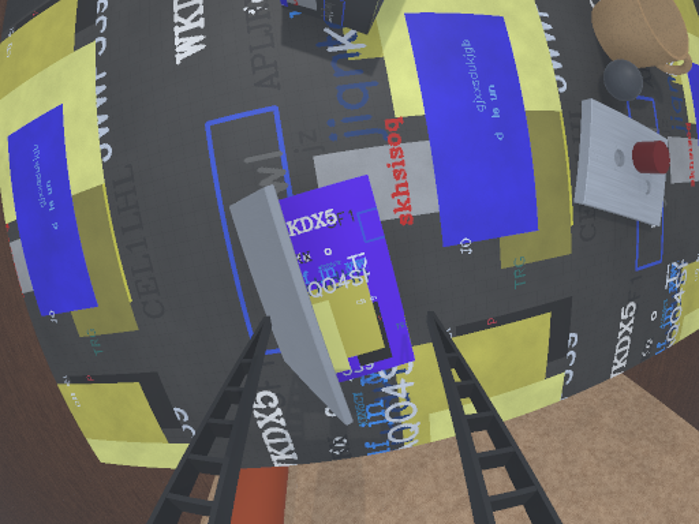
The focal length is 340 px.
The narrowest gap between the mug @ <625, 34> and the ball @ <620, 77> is 0.8 centimetres.
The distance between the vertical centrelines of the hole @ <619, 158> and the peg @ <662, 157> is 3.6 centimetres.
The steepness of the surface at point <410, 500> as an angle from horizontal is 90°.
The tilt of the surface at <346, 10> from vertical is 0°.
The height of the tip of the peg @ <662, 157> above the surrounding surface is 2.7 centimetres.
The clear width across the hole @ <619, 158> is 1.6 centimetres.
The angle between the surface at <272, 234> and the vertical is 26°.
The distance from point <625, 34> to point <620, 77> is 4.4 centimetres.
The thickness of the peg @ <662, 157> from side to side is 3.1 centimetres.
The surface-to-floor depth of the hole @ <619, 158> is 0.7 centimetres.
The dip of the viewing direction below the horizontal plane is 77°.
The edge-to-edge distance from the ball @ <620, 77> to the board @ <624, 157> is 1.2 centimetres.
